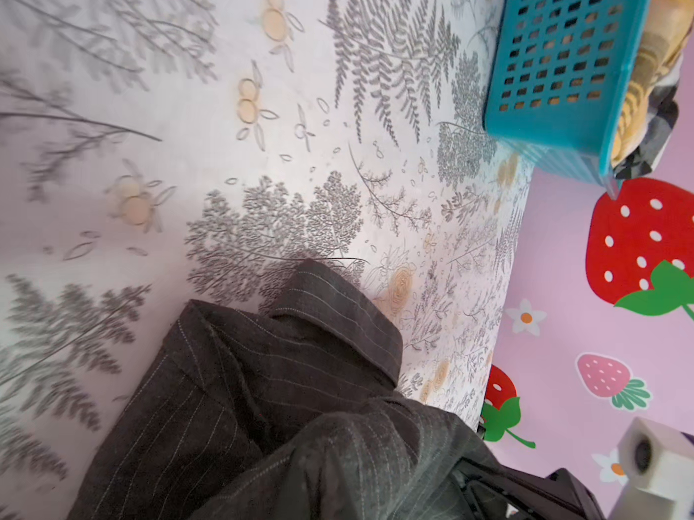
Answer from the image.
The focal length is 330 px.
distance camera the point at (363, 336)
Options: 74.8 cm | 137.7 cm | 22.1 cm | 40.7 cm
22.1 cm
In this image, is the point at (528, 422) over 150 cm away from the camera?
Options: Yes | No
No
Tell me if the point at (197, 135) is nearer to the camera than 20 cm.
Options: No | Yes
Yes
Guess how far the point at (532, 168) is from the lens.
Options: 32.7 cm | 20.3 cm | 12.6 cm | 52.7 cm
52.7 cm
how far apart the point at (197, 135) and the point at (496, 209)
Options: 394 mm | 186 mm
394 mm
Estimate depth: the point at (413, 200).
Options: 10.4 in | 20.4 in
10.4 in
